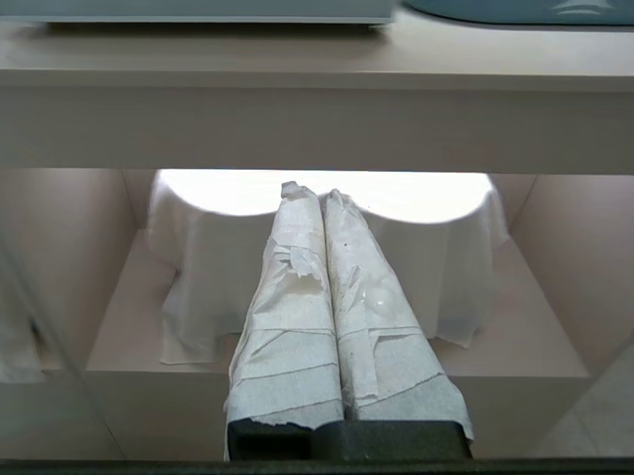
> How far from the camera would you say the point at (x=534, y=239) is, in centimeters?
90.9 centimeters
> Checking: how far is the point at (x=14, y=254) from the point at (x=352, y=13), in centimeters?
47.2 centimeters
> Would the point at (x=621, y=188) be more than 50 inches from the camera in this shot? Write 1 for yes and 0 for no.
0
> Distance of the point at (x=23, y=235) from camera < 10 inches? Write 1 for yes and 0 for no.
0
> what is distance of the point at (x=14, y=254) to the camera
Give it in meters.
0.510 meters
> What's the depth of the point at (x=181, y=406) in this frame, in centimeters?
77.3 centimeters
